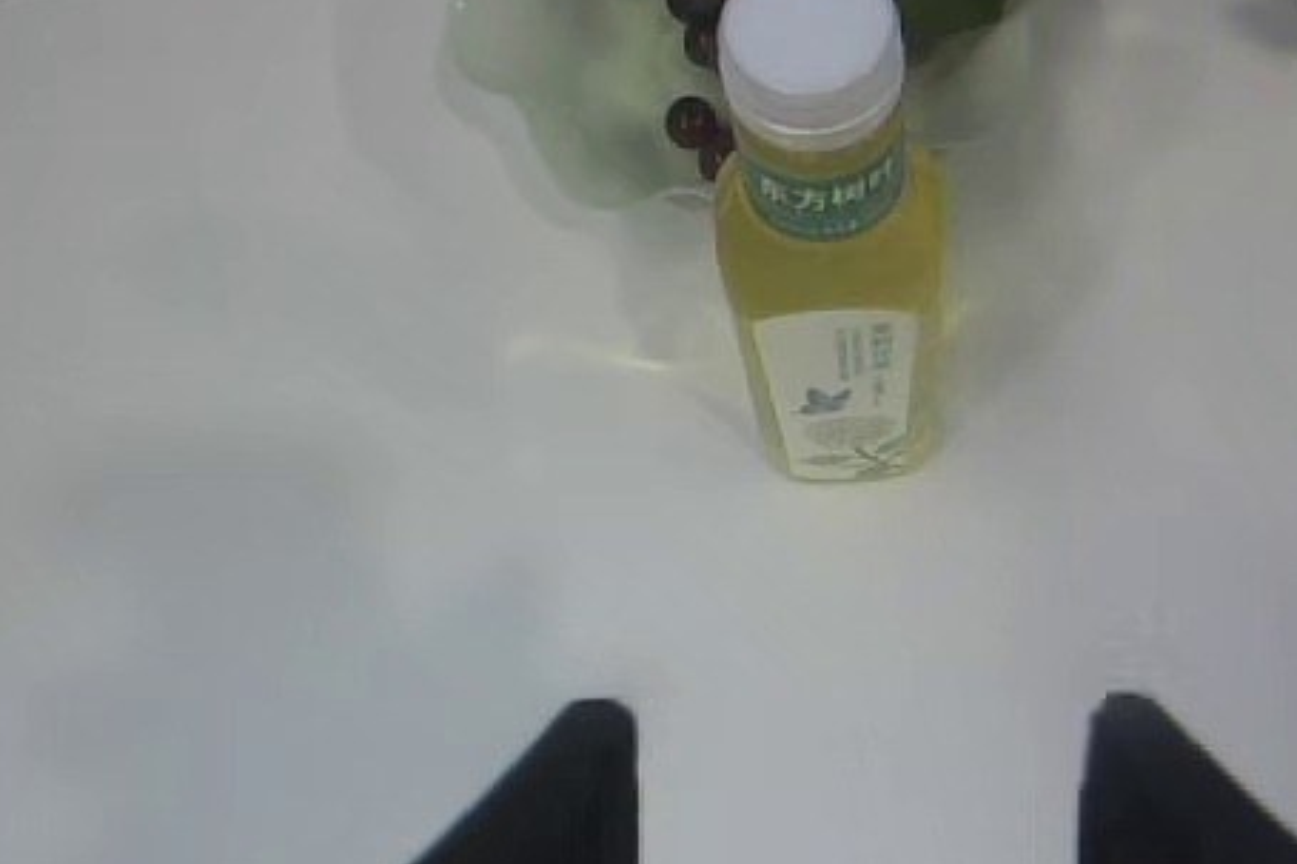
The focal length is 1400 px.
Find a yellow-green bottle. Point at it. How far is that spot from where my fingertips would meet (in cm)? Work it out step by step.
Where the fingertips would meet: pixel (859, 793), depth ≈ 12.0 cm
Yellow-green bottle: pixel (828, 201), depth ≈ 32.9 cm
Forward = object depth − fingertip depth = 32.9 − 12.0 = 20.9 cm
Right of the fingertips ≈ -0.4 cm
Down from the fingertips ≈ -8.4 cm
Distance = √(forward² + right² + down²) = √(20.9² + (-0.4)² + (-8.4)²) = 22.5 cm
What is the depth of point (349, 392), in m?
0.499
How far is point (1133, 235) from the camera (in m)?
0.510
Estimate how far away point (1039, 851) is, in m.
0.425
